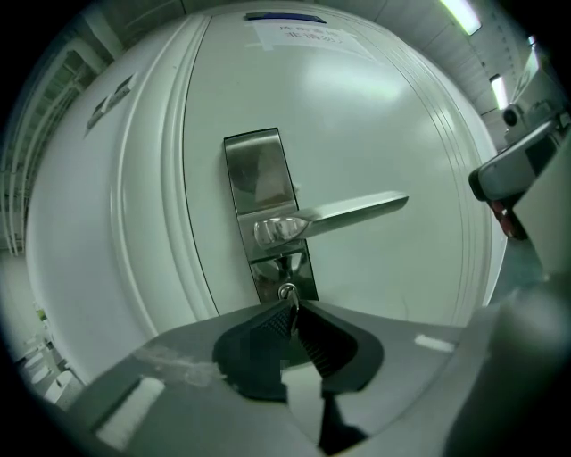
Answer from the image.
The camera is separated from the spot at (228, 223) by 138mm.
The camera is separated from the lock plate at (258, 179) by 136mm.
The camera is separated from the small metal key at (288, 292) by 137mm.
The camera is separated from the spot at (362, 147) by 157mm.
The camera is separated from the spot at (348, 293) by 160mm.
The camera is separated from the spot at (244, 252) by 140mm.
The estimated depth of the spot at (291, 174) from the camera is 146mm.
